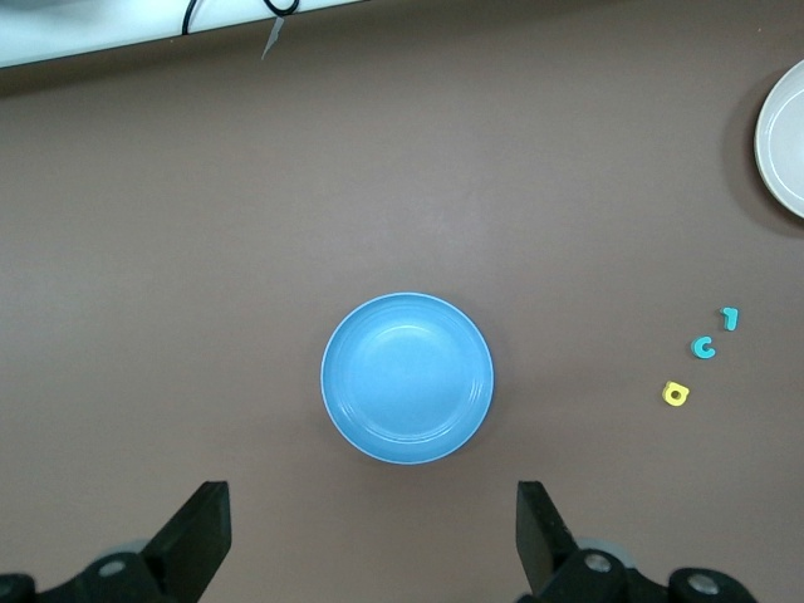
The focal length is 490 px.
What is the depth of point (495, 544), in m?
0.577
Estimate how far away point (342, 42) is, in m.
0.575
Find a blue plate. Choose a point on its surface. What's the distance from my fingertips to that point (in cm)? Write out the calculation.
Where the fingertips would meet: at (375, 491), depth ≈ 16.4 cm
Blue plate: at (406, 367), depth ≈ 57.2 cm
Forward = object depth - fingertip depth = 57.2 - 16.4 = 40.8 cm
Right of the fingertips ≈ 1.1 cm
Down from the fingertips ≈ 0.9 cm
Total distance = √(forward² + right² + down²) = √(40.8² + 1.1² + 0.9²) = 40.8 cm
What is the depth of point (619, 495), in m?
0.569
